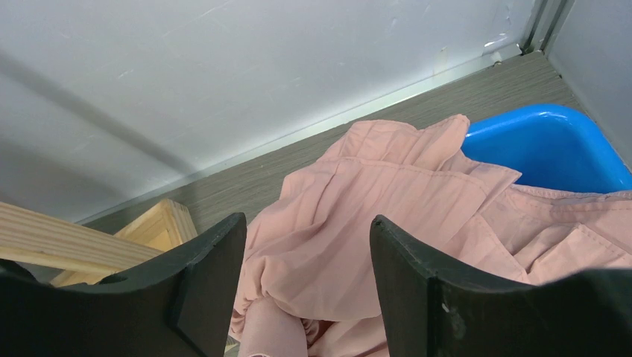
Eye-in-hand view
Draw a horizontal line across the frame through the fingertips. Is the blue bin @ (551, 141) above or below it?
Above.
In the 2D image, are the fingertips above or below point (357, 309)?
Above.
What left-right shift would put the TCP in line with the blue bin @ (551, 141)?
Right 23.3 centimeters.
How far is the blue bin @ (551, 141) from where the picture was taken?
Approx. 30.6 centimeters.
